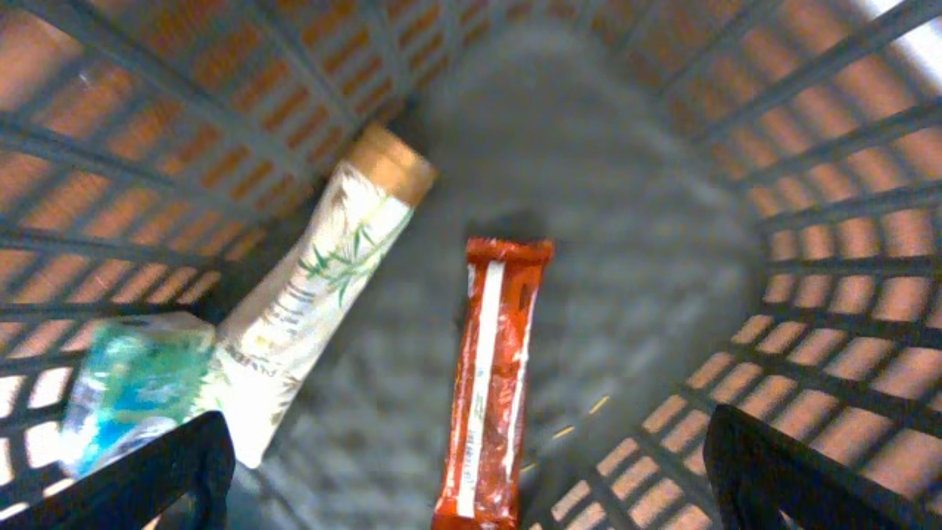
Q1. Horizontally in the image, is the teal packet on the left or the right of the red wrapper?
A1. Left

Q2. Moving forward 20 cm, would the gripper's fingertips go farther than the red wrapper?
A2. Yes

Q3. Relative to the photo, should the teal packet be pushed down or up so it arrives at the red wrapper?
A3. Down

